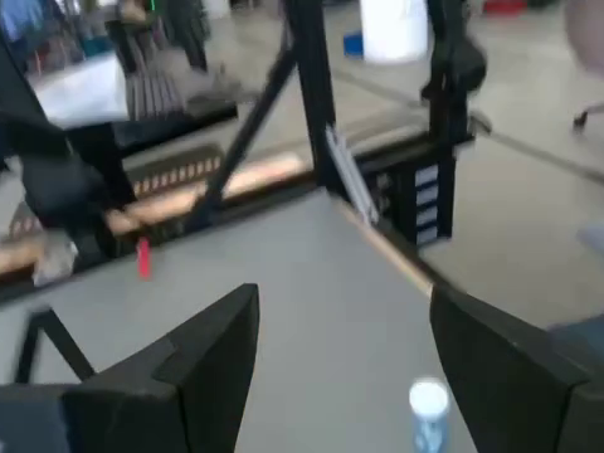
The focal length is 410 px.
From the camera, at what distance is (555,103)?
263.4cm

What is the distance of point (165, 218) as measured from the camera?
62.5 centimetres

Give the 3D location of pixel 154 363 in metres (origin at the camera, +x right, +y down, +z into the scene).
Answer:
(-0.023, 0.022, 0.064)

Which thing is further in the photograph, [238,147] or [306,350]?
[238,147]

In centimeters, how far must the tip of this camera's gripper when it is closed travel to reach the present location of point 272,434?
28.1

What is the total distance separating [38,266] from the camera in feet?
1.899

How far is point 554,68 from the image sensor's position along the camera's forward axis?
3172 mm

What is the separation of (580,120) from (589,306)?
59.52 inches

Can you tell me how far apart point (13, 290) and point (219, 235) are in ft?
0.928

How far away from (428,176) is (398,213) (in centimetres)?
8.0

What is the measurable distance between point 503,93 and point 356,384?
10.186 ft

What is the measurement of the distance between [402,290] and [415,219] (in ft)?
0.956

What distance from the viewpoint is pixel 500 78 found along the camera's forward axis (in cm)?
318.8

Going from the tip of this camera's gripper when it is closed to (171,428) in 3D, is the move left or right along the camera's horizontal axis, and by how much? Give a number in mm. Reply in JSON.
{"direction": "left", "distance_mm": 30}

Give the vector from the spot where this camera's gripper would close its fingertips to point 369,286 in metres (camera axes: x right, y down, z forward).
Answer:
(0.066, 0.049, 0.358)

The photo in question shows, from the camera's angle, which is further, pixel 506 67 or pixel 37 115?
pixel 506 67

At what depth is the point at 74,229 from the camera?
0.551 m

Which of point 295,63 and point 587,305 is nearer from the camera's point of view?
point 295,63

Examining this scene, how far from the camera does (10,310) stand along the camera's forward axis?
21.08 inches

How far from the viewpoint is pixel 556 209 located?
1.747 meters

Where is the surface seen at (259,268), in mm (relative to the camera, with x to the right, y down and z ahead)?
(-54, 54, 526)

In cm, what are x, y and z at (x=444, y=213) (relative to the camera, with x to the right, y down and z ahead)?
(26.1, -2.4, 73.8)

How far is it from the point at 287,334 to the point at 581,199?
1863 mm

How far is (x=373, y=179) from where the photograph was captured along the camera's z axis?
0.665 metres

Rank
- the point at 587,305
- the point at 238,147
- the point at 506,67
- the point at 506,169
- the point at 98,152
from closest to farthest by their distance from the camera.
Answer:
the point at 238,147
the point at 98,152
the point at 587,305
the point at 506,169
the point at 506,67

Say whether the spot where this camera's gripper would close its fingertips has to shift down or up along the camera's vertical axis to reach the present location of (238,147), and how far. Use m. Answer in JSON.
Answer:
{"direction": "up", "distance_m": 0.126}

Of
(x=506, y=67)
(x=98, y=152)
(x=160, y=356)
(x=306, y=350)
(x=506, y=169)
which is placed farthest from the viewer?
(x=506, y=67)
